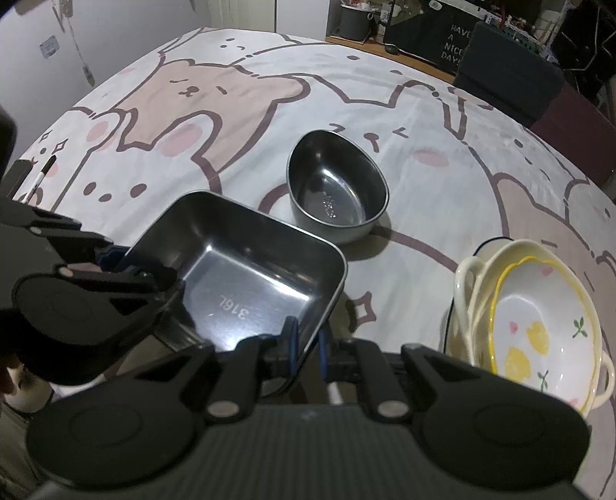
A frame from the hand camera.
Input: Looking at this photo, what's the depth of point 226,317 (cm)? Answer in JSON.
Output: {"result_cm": 18.8}
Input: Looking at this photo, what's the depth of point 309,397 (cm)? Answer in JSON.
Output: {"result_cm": 19.3}
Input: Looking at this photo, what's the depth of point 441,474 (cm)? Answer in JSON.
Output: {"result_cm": 3.5}
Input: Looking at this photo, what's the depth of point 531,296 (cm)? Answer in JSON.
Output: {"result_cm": 20.3}
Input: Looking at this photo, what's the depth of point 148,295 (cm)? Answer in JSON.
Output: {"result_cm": 12.6}
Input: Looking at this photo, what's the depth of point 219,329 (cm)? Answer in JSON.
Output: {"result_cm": 18.4}
